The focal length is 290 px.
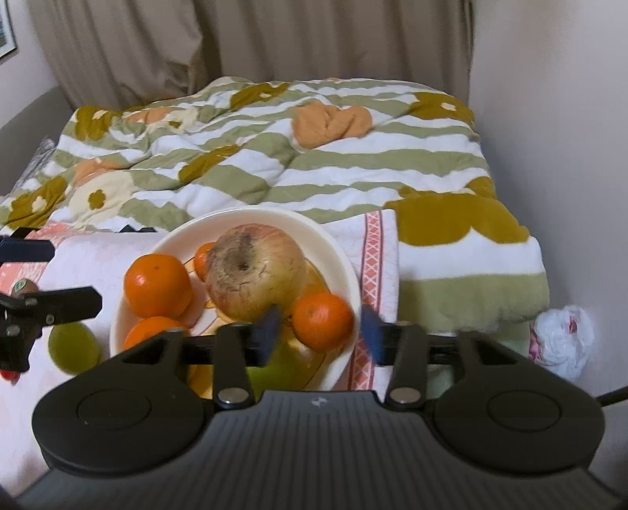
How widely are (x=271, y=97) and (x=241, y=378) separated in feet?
3.563

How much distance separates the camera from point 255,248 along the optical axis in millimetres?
184

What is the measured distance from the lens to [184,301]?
8.25 inches

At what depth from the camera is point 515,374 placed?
5.6 centimetres

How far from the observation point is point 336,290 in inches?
8.25

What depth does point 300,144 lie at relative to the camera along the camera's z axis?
711 millimetres

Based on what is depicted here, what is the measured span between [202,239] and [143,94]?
1.369 metres

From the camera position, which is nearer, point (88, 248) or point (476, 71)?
point (88, 248)

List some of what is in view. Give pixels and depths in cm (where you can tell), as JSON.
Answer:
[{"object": "crumpled white bag", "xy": [561, 341]}, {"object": "bowl", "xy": [327, 259], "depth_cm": 22.4}, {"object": "small orange", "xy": [322, 320], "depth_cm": 15.6}]

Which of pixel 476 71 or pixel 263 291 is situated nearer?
pixel 263 291

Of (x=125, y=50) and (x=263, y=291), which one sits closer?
(x=263, y=291)

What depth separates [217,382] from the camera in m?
0.063

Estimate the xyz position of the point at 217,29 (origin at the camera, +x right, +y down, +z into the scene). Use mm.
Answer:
(-439, -926, 977)

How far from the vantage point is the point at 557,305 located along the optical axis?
48.1 cm

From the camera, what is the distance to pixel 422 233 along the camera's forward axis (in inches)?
15.03

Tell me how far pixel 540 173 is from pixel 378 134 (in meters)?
0.436

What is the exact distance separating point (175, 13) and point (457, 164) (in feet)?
3.999

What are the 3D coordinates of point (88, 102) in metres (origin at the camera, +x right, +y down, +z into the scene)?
(-1.330, -0.807, 1.161)
